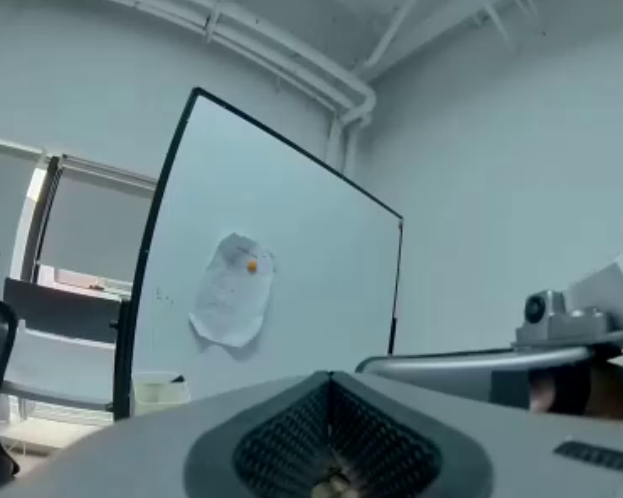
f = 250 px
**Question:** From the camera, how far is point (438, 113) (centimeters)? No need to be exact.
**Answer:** 169

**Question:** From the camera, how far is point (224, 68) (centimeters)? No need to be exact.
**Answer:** 170

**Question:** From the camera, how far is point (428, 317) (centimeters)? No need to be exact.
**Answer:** 142

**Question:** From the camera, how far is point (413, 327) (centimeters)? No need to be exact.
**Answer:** 147

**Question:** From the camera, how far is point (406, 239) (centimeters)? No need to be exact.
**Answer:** 168

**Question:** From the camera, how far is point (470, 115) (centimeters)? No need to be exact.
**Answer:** 147

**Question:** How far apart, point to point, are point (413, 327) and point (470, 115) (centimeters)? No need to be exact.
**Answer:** 151

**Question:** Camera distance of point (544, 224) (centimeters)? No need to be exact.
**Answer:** 102

